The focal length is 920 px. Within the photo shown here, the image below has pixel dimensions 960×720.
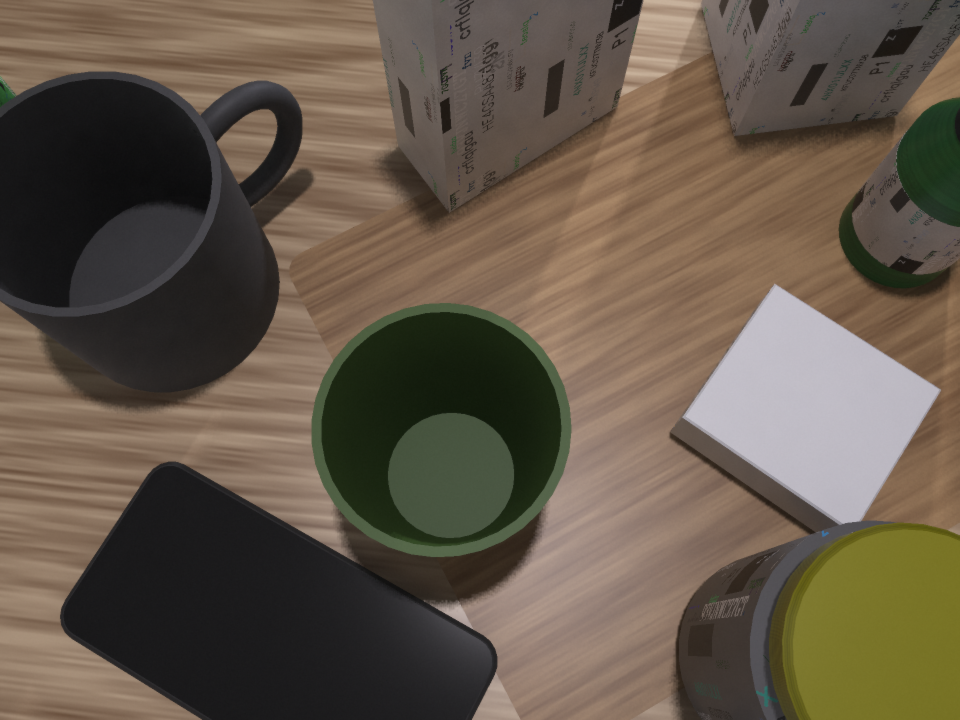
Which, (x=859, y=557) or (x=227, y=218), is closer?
(x=859, y=557)

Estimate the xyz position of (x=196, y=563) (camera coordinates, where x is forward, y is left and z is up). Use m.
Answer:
(0.338, 0.104, -0.075)

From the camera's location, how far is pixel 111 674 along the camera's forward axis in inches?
13.17

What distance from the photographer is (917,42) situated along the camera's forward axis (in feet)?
1.145

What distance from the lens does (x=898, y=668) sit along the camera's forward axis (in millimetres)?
221

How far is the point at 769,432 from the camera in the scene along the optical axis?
33.4cm

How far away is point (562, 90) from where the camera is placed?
14.08 inches

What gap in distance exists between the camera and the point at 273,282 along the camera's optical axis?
36.9 centimetres

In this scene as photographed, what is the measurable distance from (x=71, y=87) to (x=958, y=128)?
0.974ft

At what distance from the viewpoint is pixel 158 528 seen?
0.342m

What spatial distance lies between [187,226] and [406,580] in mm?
172

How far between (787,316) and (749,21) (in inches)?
4.68

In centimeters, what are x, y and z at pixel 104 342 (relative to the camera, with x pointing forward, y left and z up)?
(30.7, 12.5, 0.6)

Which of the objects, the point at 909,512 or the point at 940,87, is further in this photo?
the point at 940,87

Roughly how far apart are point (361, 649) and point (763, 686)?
0.149 m

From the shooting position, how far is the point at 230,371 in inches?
14.52

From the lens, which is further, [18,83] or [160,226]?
[18,83]
